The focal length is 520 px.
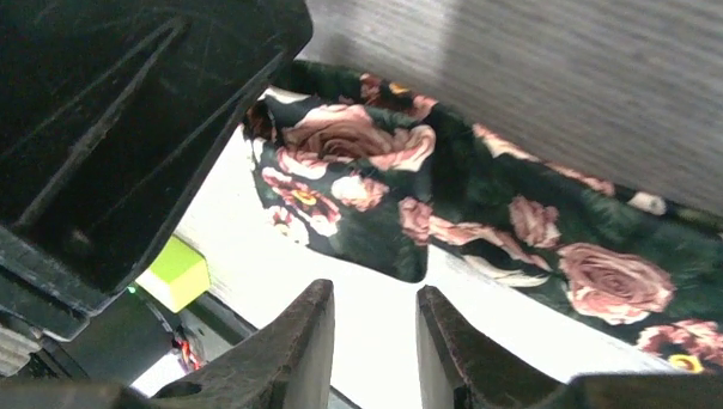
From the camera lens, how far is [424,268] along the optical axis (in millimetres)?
138

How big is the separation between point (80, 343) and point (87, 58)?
0.253 m

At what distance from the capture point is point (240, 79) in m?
0.115

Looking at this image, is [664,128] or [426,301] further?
[426,301]

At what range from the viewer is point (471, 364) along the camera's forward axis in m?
0.082

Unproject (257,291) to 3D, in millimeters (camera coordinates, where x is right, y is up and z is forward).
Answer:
(-51, -43, 255)

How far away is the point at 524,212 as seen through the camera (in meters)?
0.108

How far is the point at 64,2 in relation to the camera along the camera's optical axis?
8.5 centimetres

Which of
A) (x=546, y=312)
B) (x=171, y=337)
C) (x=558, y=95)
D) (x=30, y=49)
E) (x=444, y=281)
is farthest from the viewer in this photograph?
(x=171, y=337)

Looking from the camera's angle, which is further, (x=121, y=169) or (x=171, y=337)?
(x=171, y=337)

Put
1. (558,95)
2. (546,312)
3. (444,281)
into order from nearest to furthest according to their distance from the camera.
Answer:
(558,95), (546,312), (444,281)

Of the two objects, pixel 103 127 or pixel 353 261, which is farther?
pixel 353 261

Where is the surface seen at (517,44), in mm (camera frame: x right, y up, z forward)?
(32, 32, 104)

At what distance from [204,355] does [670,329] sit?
296 mm

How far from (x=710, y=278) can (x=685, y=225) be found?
12mm

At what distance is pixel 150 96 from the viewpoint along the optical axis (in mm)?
101

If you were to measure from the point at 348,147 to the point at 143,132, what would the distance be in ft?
0.152

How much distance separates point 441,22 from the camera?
0.369 ft

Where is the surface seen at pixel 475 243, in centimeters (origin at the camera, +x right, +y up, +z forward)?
(2.9, -1.0, 12.8)

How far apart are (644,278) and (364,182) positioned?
63 millimetres

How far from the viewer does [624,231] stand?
0.308 ft

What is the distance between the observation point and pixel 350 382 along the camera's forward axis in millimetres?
247

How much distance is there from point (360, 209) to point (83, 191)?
2.39 inches
